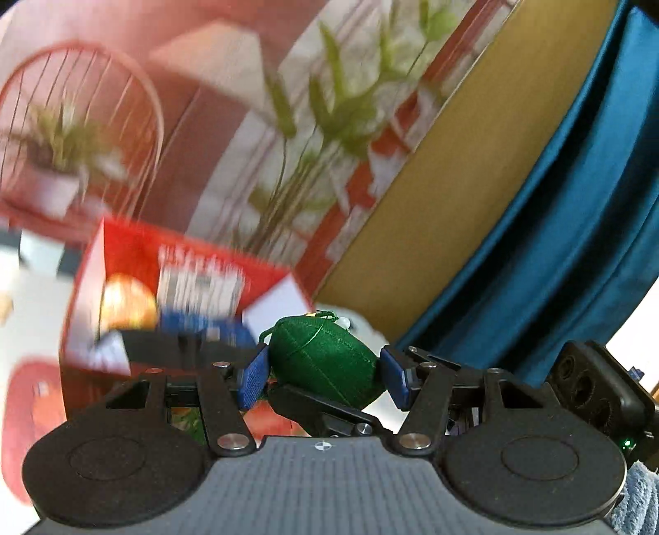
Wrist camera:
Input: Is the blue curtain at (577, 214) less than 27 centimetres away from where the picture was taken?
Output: No
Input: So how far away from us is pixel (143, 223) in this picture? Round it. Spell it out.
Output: Fifty-one centimetres
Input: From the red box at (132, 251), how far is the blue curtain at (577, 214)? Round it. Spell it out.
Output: Eighty centimetres
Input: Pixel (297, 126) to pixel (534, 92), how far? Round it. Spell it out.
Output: Sixty-six centimetres
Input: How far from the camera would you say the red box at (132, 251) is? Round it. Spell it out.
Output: Thirty-three centimetres
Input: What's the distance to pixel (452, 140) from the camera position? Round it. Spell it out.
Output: Sixty-four centimetres
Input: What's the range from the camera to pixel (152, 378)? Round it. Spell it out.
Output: Eight centimetres
